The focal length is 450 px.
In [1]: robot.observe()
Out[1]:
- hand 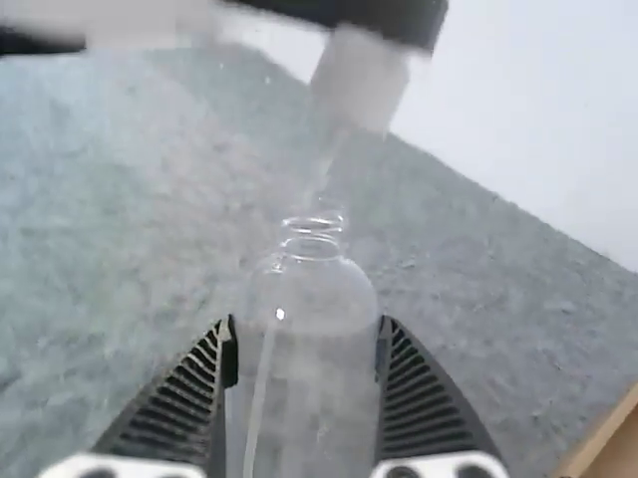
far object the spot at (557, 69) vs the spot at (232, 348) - The spot at (557, 69).
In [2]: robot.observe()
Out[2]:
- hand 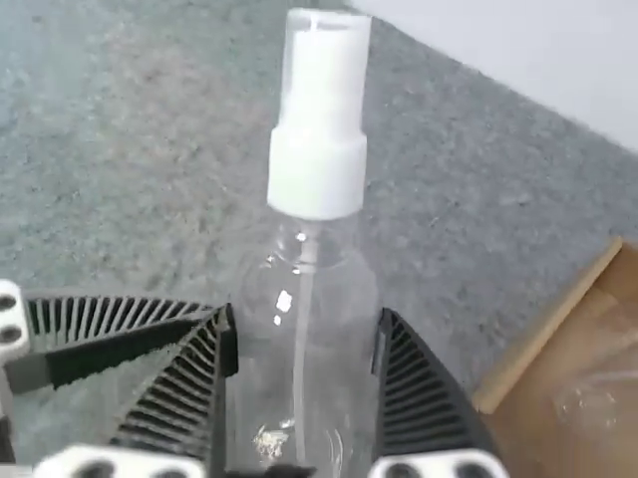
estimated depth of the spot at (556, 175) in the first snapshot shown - 454 mm.
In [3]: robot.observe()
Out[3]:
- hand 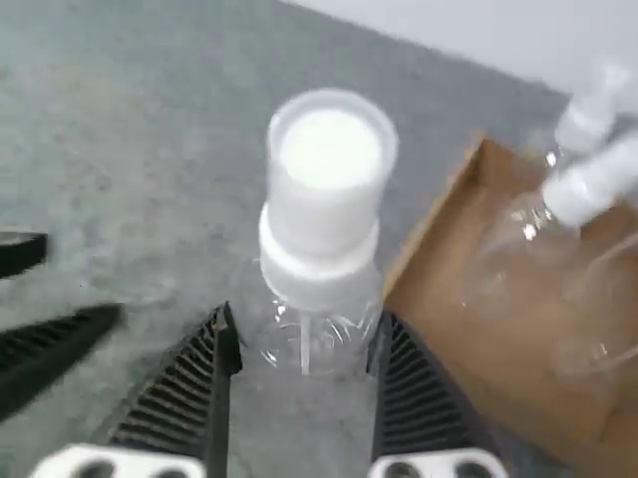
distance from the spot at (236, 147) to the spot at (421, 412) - 362 mm.
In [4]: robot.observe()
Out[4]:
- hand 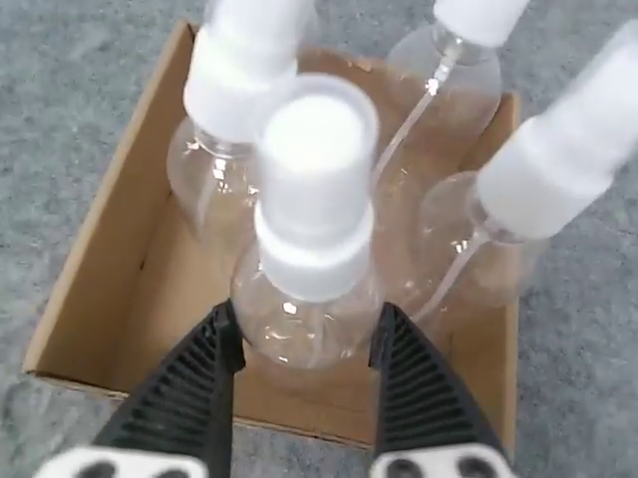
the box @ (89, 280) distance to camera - 162 mm.
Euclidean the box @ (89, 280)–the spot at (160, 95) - 80 mm.
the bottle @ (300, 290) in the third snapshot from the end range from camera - 125 mm.
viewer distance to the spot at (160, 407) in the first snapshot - 89 mm.
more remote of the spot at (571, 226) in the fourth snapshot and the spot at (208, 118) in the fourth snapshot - The spot at (571, 226) in the fourth snapshot.
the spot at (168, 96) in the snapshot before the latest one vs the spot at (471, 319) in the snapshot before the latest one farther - The spot at (168, 96) in the snapshot before the latest one.
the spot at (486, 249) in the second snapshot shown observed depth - 393 mm.
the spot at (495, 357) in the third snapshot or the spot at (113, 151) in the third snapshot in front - The spot at (495, 357) in the third snapshot.
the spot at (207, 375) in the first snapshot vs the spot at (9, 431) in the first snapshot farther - The spot at (9, 431) in the first snapshot.
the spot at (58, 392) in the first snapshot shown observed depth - 219 mm.
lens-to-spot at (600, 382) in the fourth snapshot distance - 205 mm.
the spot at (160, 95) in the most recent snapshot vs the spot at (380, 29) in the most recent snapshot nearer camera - The spot at (160, 95) in the most recent snapshot.
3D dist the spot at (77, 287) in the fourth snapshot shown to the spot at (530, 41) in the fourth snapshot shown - 325 mm.
